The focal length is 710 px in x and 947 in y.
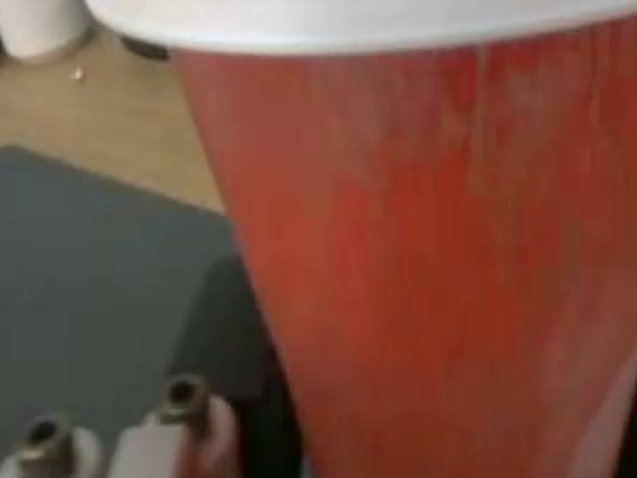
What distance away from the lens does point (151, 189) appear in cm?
39.9

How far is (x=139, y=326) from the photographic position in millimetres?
327

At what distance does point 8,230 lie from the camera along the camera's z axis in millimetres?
401

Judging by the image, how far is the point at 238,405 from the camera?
107mm

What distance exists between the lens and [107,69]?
1.688ft

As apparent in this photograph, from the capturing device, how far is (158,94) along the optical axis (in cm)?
47.2

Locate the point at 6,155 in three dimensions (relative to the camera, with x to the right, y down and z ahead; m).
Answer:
(-0.194, -0.040, 0.457)

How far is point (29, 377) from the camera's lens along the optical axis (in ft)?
1.054

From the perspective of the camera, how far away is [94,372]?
315mm

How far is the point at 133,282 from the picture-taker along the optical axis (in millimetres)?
348

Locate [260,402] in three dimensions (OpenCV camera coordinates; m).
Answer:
(-0.008, 0.018, 0.107)
